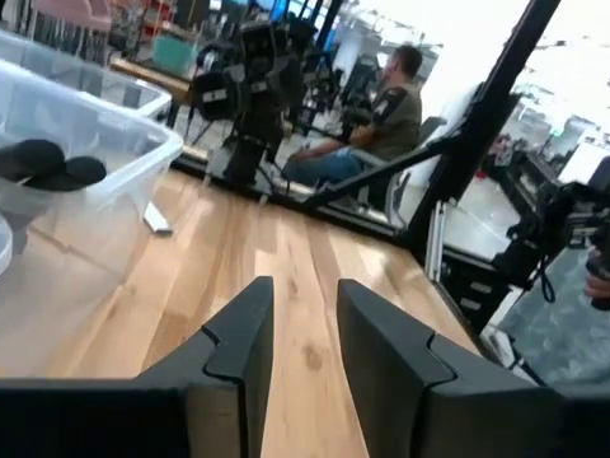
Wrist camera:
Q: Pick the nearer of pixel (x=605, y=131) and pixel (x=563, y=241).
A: pixel (x=563, y=241)
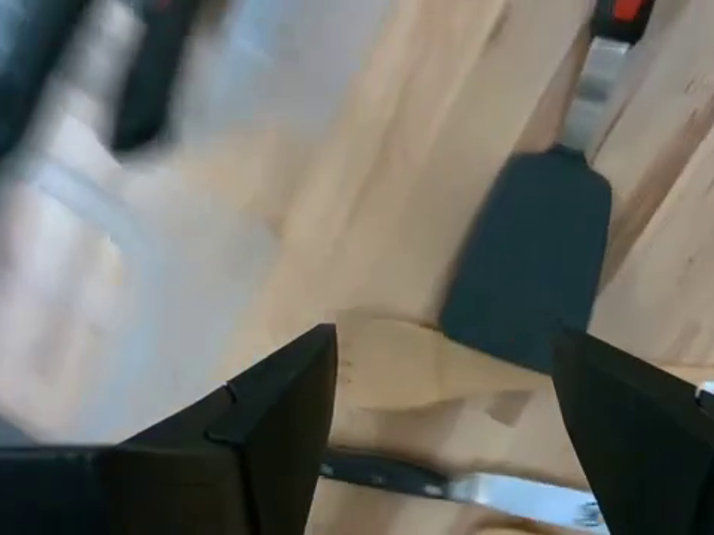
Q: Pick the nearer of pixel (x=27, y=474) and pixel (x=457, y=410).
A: pixel (x=27, y=474)
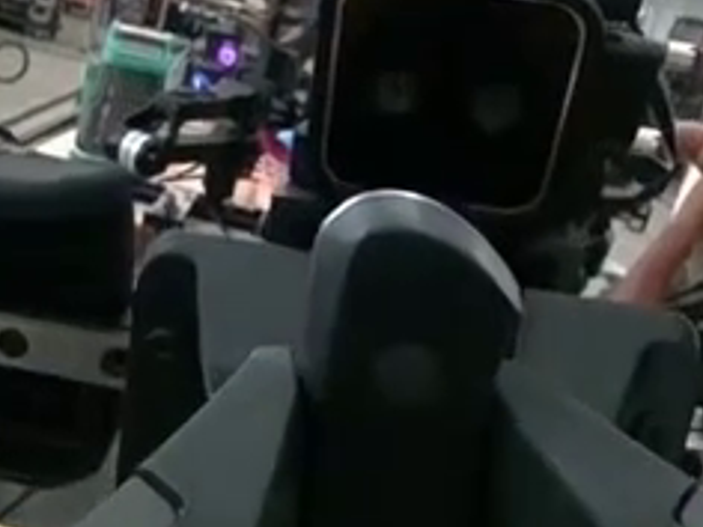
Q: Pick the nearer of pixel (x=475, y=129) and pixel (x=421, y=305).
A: pixel (x=421, y=305)
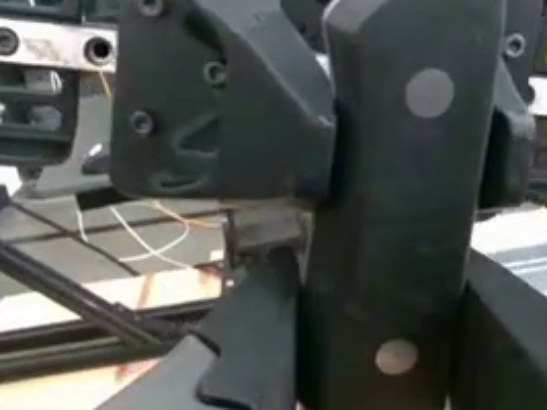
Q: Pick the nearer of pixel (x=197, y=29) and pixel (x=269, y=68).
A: pixel (x=269, y=68)
